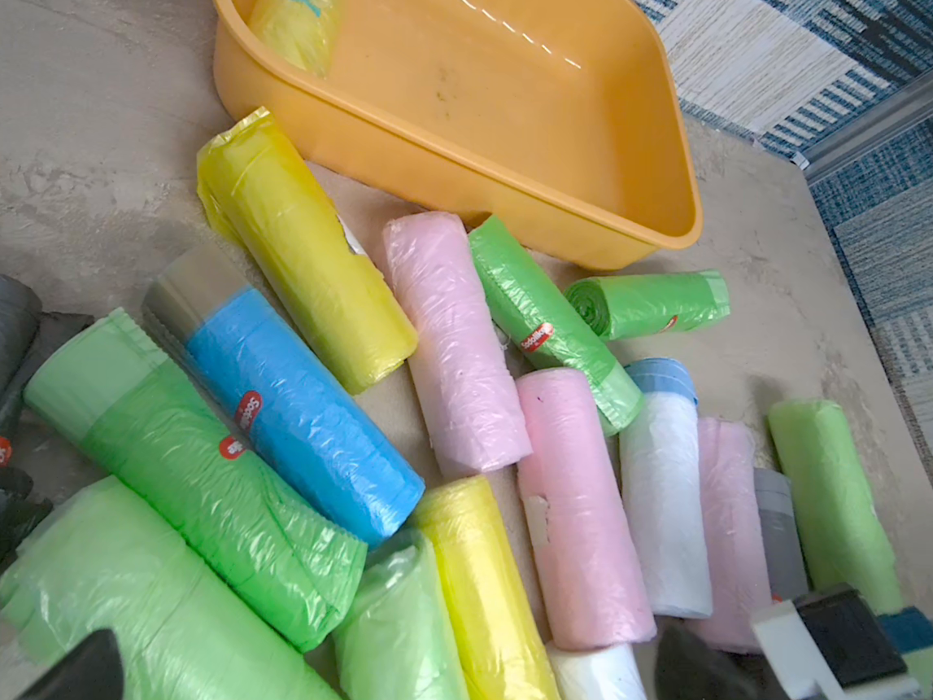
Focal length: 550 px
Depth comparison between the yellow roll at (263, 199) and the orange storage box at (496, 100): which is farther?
The orange storage box.
